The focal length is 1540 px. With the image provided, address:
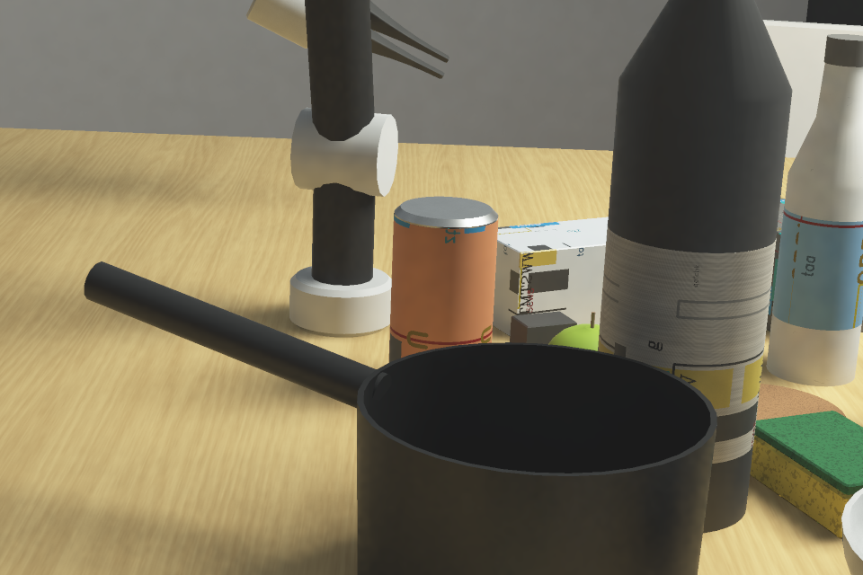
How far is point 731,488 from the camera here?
820mm

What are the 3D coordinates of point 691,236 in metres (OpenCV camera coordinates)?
(0.130, -0.025, 0.769)

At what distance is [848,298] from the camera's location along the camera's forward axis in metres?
1.02

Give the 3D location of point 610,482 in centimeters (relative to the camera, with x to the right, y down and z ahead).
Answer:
(7.6, 8.3, 65.6)

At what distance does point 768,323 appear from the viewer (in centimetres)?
114.9

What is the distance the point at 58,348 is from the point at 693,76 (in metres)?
0.51

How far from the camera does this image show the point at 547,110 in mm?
4869

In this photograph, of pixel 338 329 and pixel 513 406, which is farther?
pixel 338 329

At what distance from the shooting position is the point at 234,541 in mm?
788

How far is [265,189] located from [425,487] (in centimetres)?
87.2

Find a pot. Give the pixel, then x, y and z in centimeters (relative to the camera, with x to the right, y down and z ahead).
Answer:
(491, 428), at (3.2, 7.5, 82.0)

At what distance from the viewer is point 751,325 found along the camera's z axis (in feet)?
2.61

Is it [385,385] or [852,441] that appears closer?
[385,385]

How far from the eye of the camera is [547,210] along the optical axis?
4.831 feet

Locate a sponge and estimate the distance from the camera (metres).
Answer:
(811, 463), 0.835 metres

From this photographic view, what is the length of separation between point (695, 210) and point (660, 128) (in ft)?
0.14

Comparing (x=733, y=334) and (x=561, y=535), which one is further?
(x=733, y=334)

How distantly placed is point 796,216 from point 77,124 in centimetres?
320.4

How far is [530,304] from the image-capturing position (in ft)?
3.62
